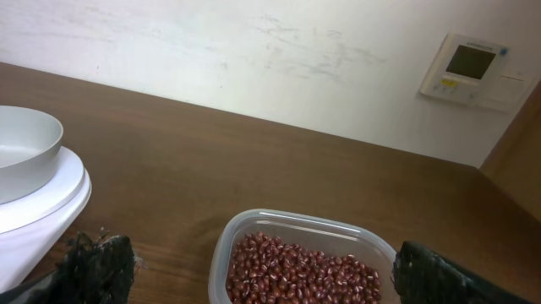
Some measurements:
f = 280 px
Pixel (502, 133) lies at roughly 24.4 inches from the camera.
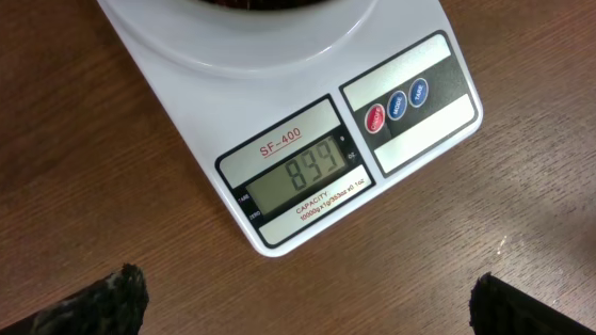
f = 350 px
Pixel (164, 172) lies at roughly 7.4 inches from the camera.
